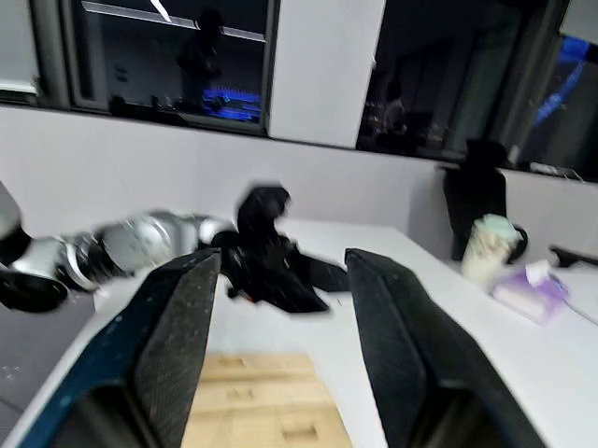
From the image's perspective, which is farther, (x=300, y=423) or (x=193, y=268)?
(x=300, y=423)

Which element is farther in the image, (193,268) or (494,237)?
(494,237)

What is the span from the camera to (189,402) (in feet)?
0.247

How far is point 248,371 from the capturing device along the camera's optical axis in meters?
0.336

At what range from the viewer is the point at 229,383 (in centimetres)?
31.9

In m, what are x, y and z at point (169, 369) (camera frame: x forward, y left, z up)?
(0.063, 0.028, -0.029)

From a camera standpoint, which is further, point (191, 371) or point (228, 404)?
point (228, 404)

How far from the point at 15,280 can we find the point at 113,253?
0.112 m

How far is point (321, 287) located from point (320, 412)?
14.2 cm

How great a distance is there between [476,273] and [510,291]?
0.092 meters

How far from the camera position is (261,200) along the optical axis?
25.0cm

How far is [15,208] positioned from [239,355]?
0.298 meters

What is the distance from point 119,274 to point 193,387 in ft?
0.944

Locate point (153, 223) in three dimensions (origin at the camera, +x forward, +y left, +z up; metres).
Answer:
(0.292, 0.145, 0.017)

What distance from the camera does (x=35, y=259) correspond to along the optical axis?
0.307 m

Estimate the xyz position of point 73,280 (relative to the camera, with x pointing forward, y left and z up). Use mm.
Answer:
(312, 242, -45)

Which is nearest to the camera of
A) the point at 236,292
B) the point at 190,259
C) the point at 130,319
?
the point at 130,319

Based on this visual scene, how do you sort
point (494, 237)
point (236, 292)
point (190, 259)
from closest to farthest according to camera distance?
point (190, 259), point (236, 292), point (494, 237)

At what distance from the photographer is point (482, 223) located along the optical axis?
666 mm

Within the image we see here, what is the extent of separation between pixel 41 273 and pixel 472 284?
78.1 cm

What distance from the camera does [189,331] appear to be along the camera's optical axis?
0.074m

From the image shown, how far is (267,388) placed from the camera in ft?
1.037

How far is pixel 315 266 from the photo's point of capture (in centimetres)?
26.0
